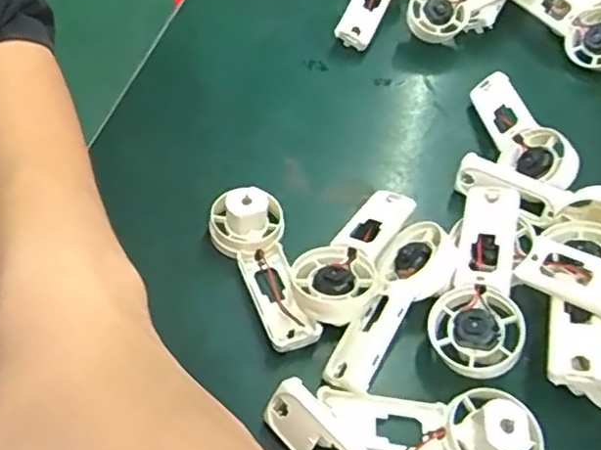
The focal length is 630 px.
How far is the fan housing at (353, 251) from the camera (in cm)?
31.4
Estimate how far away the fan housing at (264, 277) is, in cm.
31.6
